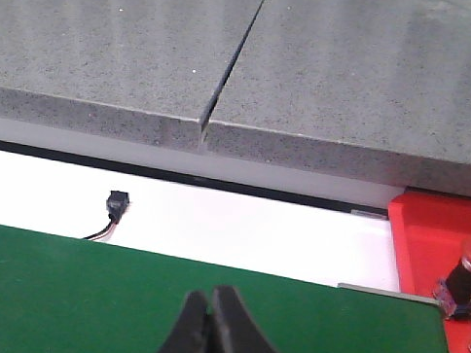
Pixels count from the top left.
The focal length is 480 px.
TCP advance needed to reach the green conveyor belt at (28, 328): 0.177 metres
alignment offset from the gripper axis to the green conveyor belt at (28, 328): left 0.125 metres, down 0.128 metres
